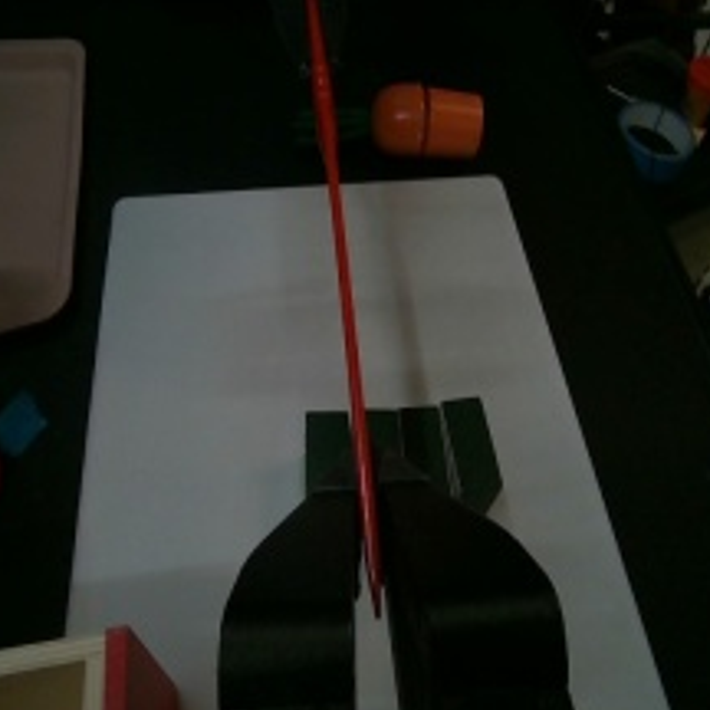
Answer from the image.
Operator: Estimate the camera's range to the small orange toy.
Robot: 35.0 centimeters.
